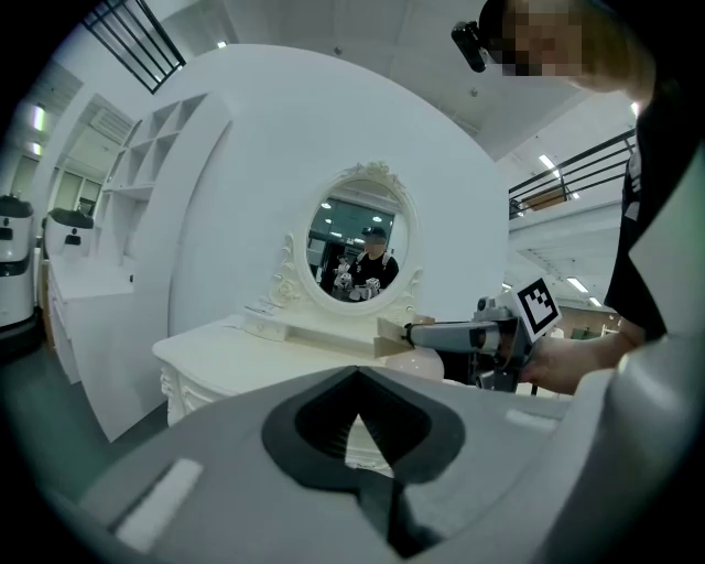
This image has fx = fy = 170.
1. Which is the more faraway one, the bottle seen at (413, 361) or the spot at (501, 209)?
the spot at (501, 209)
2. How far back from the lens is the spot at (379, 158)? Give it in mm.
~693 millimeters
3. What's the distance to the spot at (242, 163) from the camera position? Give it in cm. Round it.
~68 centimeters
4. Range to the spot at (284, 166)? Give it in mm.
~687 millimeters
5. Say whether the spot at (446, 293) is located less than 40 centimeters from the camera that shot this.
no
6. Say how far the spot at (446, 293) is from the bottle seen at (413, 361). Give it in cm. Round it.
~69 centimeters
